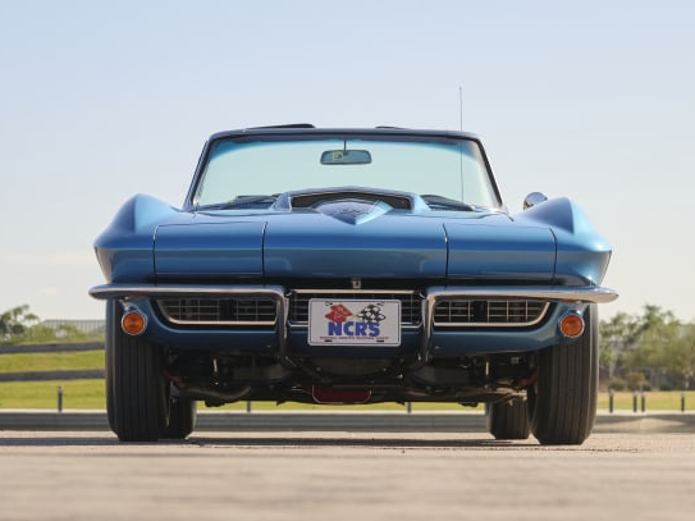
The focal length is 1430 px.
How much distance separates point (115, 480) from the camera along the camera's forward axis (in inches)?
110

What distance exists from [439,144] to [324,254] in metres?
2.33

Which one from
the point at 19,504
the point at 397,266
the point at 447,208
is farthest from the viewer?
the point at 447,208

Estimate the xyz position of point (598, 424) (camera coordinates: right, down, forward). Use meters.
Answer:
(6.38, 4.17, 36.39)

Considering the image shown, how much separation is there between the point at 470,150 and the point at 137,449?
451 centimetres

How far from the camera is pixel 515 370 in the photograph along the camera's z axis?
6935 mm

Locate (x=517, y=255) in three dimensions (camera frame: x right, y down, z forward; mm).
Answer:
(754, -23, 6341)

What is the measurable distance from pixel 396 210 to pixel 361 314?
3.19 ft

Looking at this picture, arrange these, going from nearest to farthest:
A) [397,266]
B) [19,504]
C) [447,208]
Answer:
[19,504]
[397,266]
[447,208]

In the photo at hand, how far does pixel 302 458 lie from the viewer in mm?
3430

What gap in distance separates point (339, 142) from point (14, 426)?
24969 millimetres

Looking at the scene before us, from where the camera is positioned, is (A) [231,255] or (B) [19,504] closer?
(B) [19,504]

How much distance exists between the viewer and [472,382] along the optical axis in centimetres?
681

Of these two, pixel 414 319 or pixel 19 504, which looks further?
pixel 414 319

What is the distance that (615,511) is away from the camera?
7.96 ft

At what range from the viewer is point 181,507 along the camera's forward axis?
239 centimetres

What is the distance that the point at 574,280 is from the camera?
6.43 metres

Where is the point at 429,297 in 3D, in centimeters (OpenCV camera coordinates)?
(36, 16, 625)

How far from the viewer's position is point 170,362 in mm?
6793

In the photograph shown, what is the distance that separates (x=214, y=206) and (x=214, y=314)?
133cm

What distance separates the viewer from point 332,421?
31.1 m

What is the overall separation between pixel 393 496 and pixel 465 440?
526 centimetres

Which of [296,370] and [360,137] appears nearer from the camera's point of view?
[296,370]
